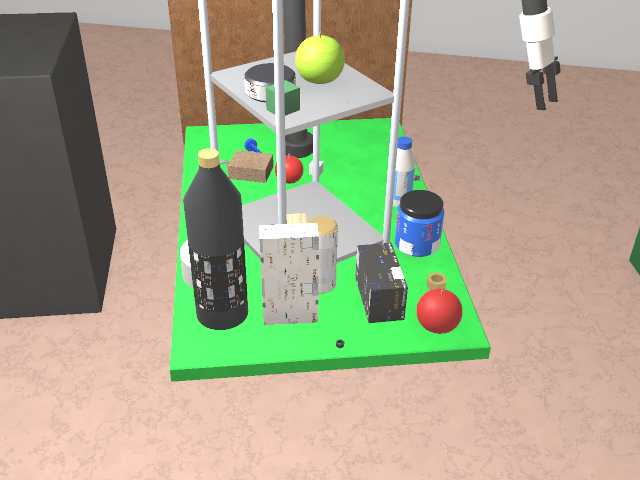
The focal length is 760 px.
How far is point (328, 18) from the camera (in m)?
1.700
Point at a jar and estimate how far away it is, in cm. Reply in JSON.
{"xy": [419, 223], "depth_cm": 137.3}
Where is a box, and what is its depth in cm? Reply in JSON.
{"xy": [381, 283], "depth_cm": 124.8}
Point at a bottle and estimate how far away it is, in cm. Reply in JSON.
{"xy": [404, 169], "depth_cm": 150.5}
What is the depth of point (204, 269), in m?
1.188
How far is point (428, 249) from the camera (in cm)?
141.1
